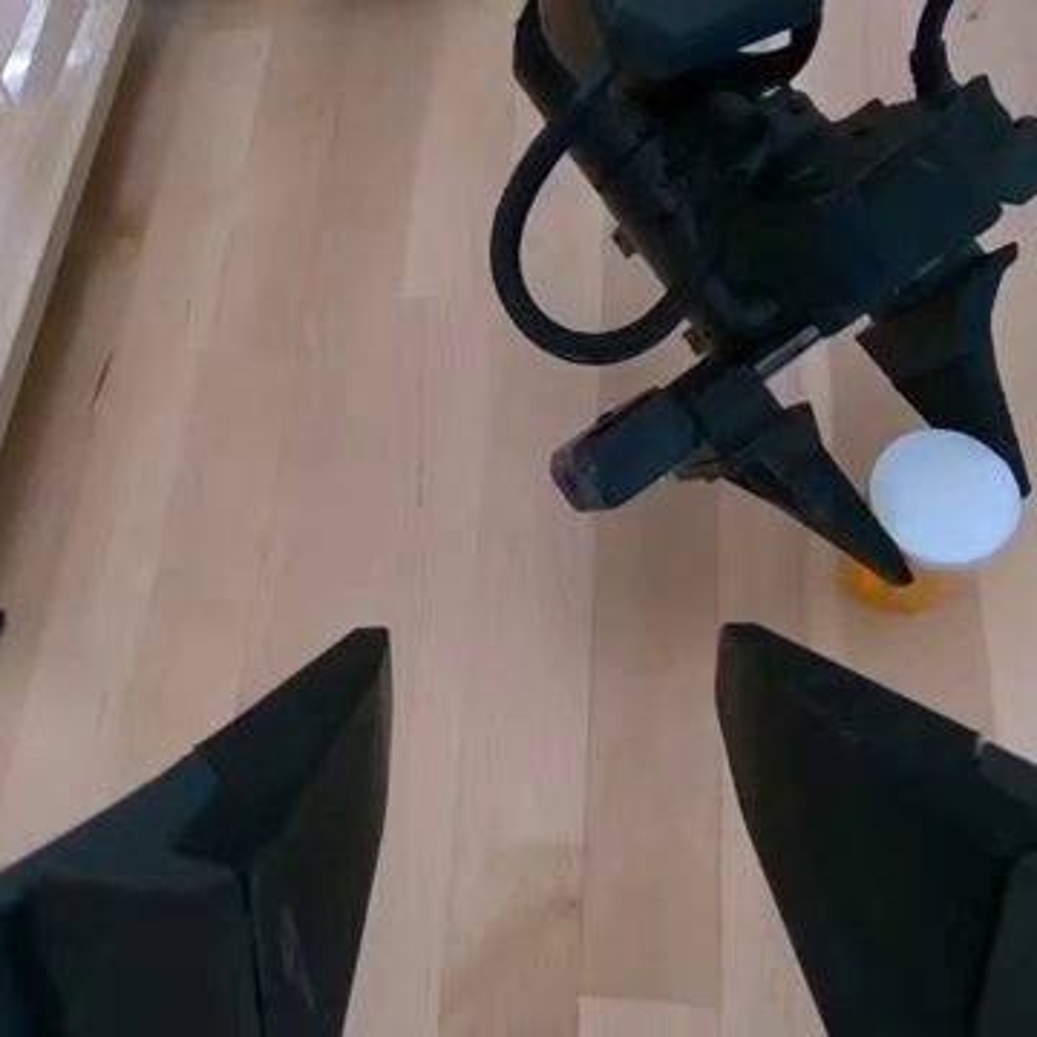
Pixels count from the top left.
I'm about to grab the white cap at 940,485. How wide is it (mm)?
About 45 millimetres
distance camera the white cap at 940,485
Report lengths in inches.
About 11.5 inches
